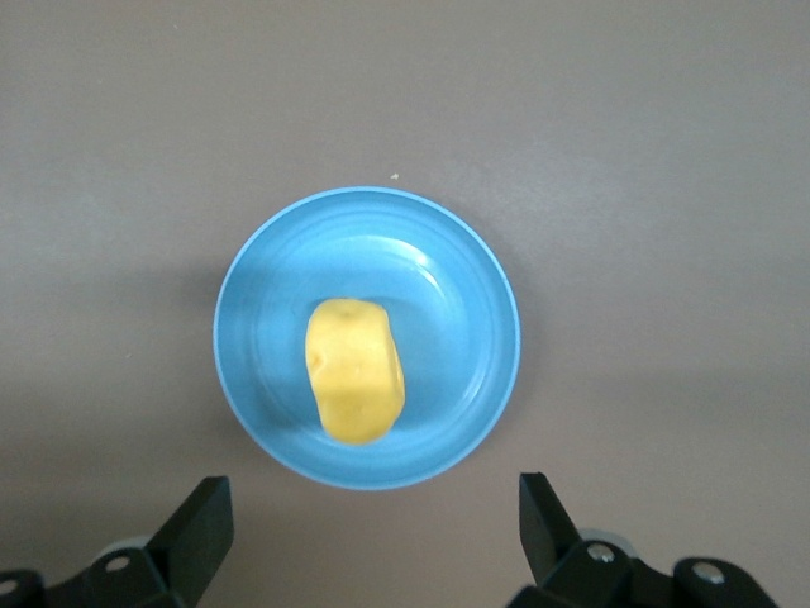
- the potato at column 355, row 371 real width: 5cm
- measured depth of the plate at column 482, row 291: 32cm
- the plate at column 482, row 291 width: 20cm
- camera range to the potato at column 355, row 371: 29cm
